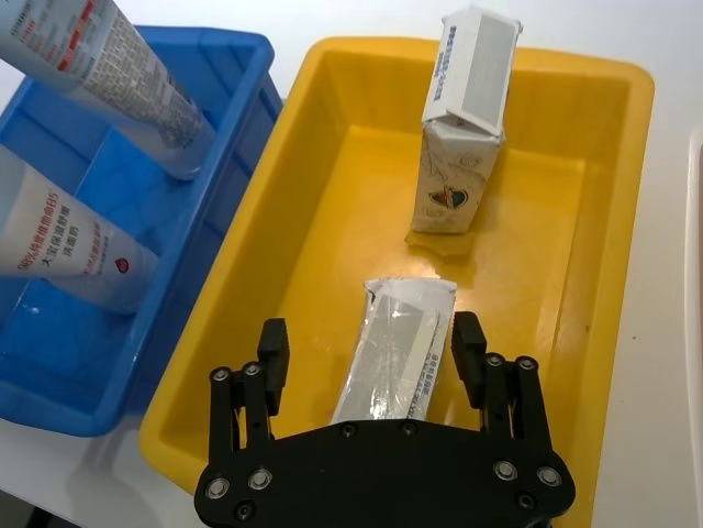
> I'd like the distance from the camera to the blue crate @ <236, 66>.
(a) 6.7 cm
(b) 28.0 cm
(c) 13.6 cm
(b) 28.0 cm
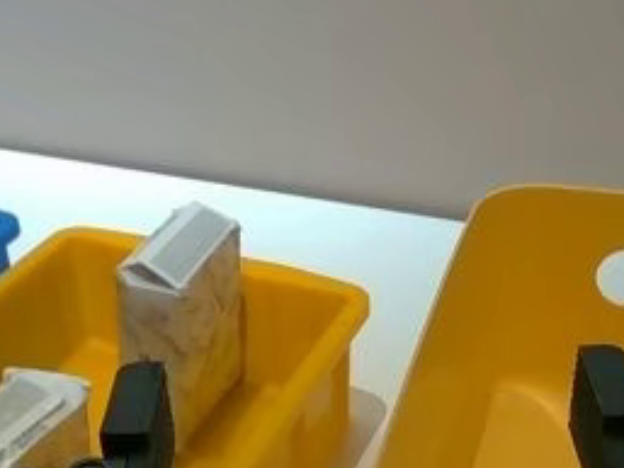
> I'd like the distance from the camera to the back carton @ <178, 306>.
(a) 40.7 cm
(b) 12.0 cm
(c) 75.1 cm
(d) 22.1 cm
(a) 40.7 cm
